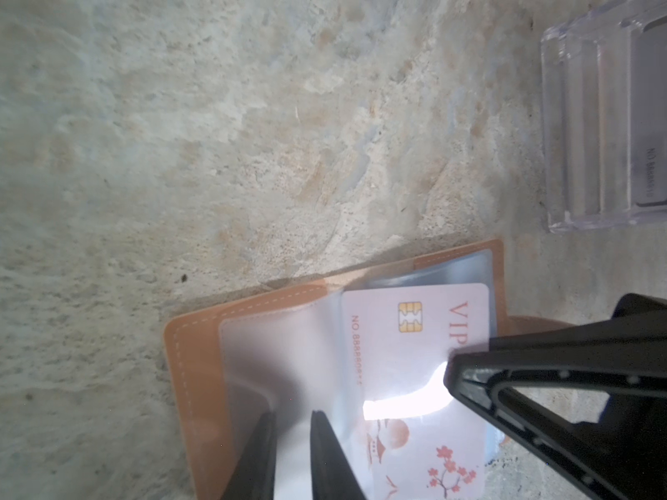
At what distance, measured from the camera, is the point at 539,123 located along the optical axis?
181mm

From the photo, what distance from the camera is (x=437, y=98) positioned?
138mm

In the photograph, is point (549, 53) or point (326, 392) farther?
point (549, 53)

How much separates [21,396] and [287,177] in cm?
9.7

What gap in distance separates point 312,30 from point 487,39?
0.327ft

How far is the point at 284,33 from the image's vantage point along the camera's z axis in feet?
0.325

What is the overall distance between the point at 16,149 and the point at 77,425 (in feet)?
0.233

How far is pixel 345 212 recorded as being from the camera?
4.45 inches

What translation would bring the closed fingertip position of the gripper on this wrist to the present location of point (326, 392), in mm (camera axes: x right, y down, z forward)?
(11, -3, 18)

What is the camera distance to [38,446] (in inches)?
2.46

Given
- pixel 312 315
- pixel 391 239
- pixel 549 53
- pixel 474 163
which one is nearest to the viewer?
pixel 312 315

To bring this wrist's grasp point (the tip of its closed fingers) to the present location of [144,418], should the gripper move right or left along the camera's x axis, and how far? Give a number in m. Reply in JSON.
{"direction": "left", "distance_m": 0.044}

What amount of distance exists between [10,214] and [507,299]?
0.693ft

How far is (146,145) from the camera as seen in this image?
77 mm

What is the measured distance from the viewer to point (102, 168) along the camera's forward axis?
0.071 meters

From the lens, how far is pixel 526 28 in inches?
6.74

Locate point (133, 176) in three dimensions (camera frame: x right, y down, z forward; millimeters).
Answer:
(-58, -20, 75)

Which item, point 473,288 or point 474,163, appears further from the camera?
point 474,163

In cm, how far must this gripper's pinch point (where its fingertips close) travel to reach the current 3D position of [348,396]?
3.0

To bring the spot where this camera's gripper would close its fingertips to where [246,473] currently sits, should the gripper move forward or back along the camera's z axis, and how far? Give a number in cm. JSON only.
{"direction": "back", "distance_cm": 2.9}

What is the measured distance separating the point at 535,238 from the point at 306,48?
16.2 centimetres

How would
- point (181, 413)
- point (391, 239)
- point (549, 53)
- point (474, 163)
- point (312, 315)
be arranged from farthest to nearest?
point (549, 53) > point (474, 163) > point (391, 239) > point (312, 315) > point (181, 413)

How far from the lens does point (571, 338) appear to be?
4.71 inches

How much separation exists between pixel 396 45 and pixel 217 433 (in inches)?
6.15

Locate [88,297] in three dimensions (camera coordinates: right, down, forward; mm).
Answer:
(-69, 12, 69)

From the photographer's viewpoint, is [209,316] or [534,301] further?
[534,301]

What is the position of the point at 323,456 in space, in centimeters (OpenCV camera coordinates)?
(-0.3, 4.9, 6.9)
